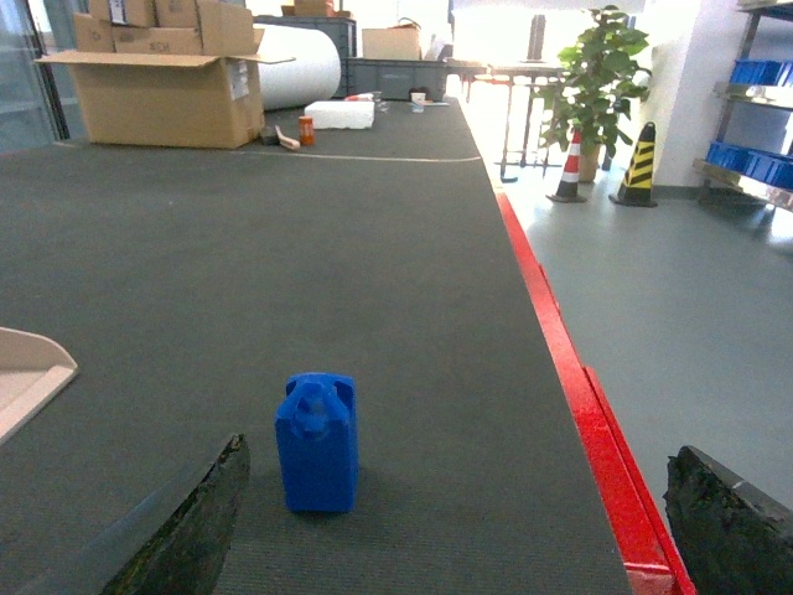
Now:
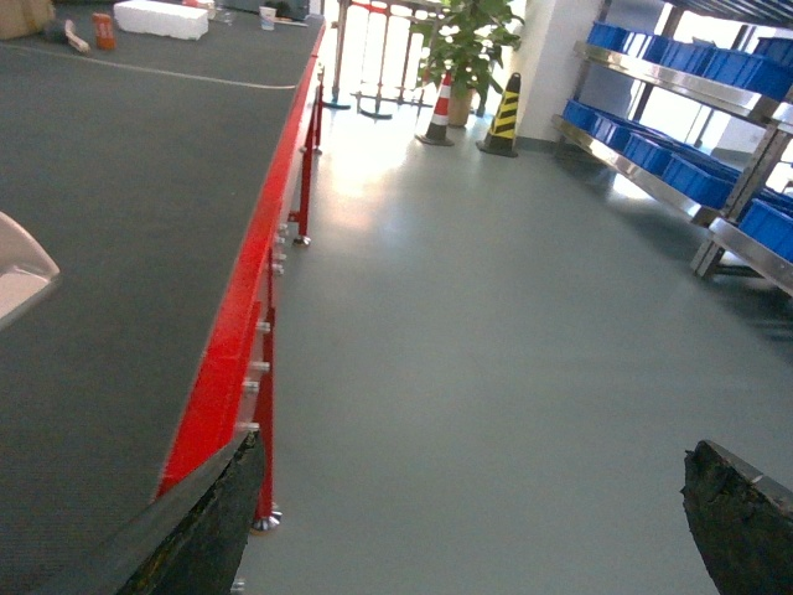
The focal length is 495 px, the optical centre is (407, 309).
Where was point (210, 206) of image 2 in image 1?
[477, 274]
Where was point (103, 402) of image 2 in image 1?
[515, 476]
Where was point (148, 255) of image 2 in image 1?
[455, 324]
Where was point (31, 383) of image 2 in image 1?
[438, 455]
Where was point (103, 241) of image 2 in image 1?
[408, 312]
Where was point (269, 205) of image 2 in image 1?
[531, 269]
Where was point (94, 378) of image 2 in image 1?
[491, 451]
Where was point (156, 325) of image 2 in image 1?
[510, 394]
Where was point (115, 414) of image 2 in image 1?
[536, 490]
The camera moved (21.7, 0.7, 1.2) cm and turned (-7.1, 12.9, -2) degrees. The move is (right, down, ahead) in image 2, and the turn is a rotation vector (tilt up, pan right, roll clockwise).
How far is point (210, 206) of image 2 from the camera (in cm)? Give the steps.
In image 1: (477, 274)
Lens distortion: small
Without the rotation = (477, 274) rotated by (7.1, -12.9, 2) degrees = (367, 212)
Parallax in x = 367 - 210 = 157 px
Pixels from centre = 367 - 407 = -40 px
Depth = (focal length · move right - pixels from centre · move ahead) / parallax = (495 · 21.7 - (-40) · 1.2) / 157 = (10741.5 - (-48)) / 157 = 10789.5 / 157 = 68.7 cm
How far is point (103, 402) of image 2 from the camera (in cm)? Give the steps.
In image 1: (515, 476)
Lens distortion: small
Without the rotation = (515, 476) rotated by (7.1, -12.9, 2) degrees = (396, 409)
Parallax in x = 396 - 103 = 293 px
Pixels from centre = 396 - 407 = -11 px
Depth = (focal length · move right - pixels from centre · move ahead) / parallax = (495 · 21.7 - (-11) · 1.2) / 293 = (10741.5 - (-13.2)) / 293 = 10754.7 / 293 = 36.7 cm
